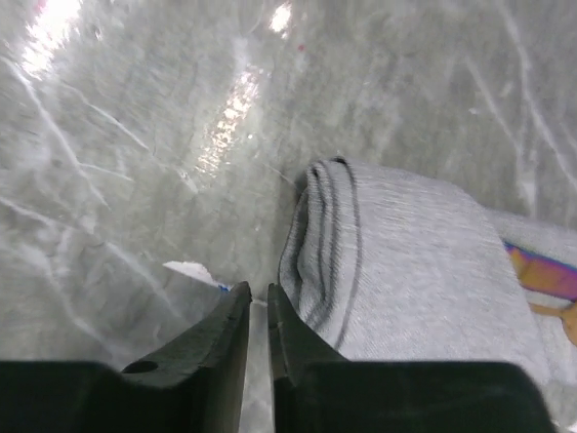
* **lateral gap to the gold spoon located at (x=576, y=315):** Right: 179 mm.
* **measured depth of the gold spoon located at (x=576, y=315):** 227 mm.
